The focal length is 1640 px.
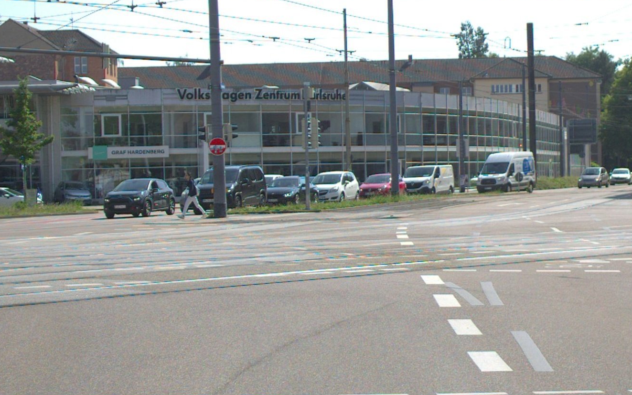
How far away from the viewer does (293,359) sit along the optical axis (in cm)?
1396

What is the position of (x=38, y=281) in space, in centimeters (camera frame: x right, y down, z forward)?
(-401, 120, 2370)

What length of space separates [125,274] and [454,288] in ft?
19.2

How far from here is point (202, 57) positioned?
56.2m

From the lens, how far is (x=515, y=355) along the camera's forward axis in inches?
561

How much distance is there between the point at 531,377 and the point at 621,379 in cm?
69

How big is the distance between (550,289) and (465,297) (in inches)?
63.0

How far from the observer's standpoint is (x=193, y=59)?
184 ft

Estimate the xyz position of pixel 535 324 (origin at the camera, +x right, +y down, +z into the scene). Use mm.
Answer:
(2281, 1314, 16997)

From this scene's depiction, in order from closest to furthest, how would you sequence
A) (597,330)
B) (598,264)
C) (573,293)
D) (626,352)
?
(626,352)
(597,330)
(573,293)
(598,264)

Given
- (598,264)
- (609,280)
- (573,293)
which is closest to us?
(573,293)

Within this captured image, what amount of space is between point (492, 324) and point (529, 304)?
2.34 meters

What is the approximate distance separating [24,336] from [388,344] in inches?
139

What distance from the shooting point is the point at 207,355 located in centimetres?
1418

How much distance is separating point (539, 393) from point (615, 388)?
627mm

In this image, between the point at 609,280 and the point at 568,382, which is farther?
the point at 609,280

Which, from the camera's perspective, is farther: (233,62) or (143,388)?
(233,62)

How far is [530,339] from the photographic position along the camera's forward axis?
15.5 m

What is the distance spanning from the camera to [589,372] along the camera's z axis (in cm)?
1307

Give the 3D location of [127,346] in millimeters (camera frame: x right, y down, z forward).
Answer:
(-1719, 1346, 14926)

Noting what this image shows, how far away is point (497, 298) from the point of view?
19.9m

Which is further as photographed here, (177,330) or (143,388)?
(177,330)

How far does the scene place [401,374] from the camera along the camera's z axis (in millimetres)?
13002
